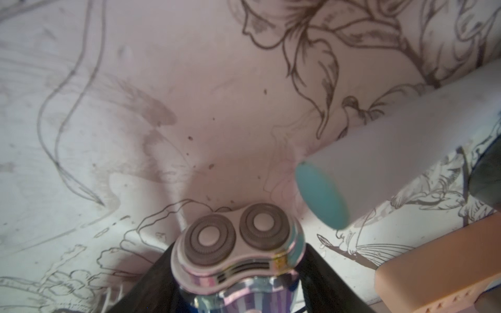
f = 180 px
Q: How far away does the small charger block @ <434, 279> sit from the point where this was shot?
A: 13.2 cm
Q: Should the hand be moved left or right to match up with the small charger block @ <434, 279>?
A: right
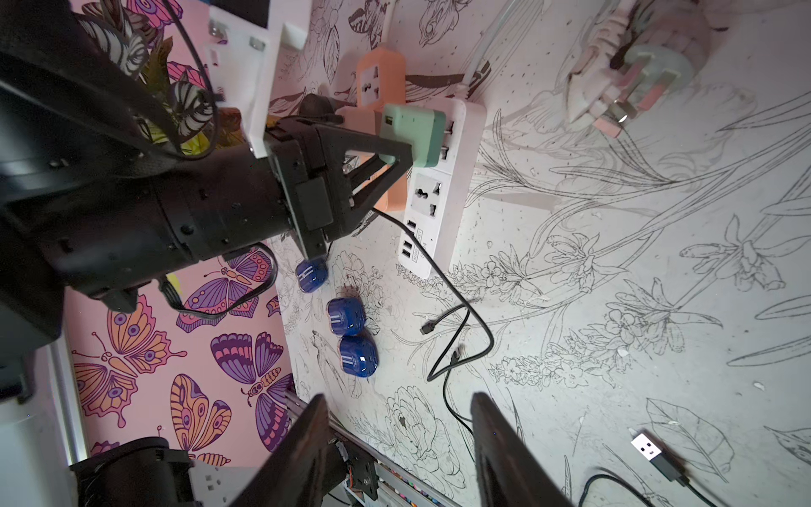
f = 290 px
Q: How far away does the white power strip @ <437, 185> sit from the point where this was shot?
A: 26.2 cm
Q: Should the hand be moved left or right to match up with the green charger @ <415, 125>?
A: right
